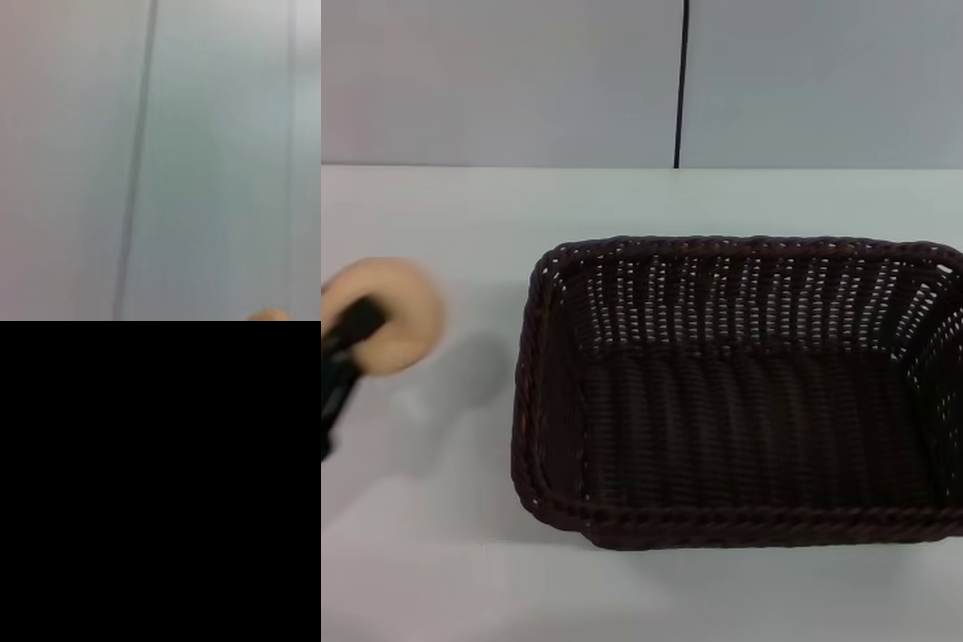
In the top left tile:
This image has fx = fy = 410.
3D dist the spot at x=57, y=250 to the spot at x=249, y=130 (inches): 13
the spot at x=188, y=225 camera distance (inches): 20
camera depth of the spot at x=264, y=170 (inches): 24
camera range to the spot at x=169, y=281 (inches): 19
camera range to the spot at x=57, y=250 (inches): 16
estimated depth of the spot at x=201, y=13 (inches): 21
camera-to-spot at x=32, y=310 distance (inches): 15
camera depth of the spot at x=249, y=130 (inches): 23
